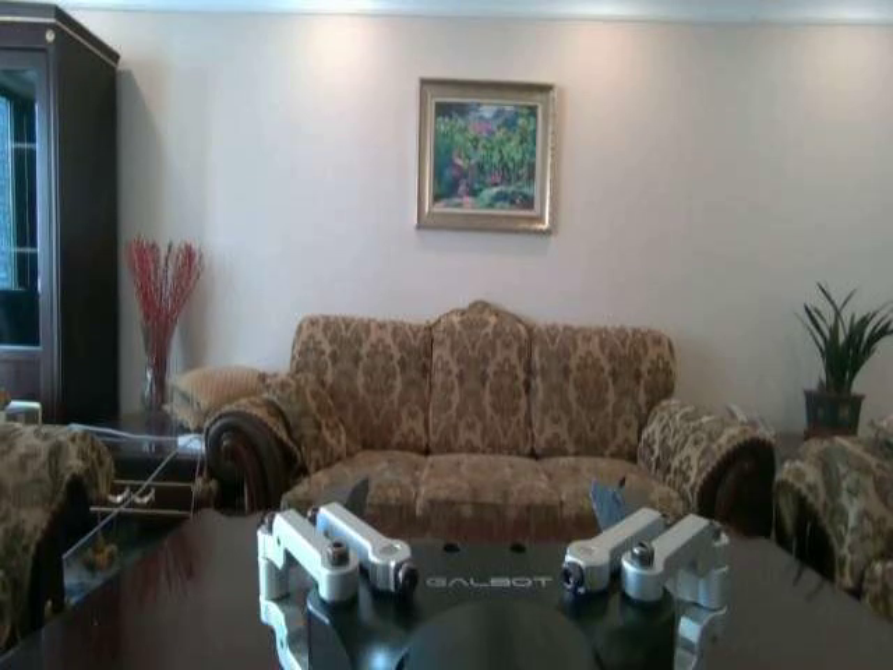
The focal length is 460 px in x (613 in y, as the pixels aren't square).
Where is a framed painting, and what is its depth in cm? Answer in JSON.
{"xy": [484, 131], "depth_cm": 269.1}
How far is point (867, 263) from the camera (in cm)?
267.0
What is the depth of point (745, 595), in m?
1.03
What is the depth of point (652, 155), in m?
2.69
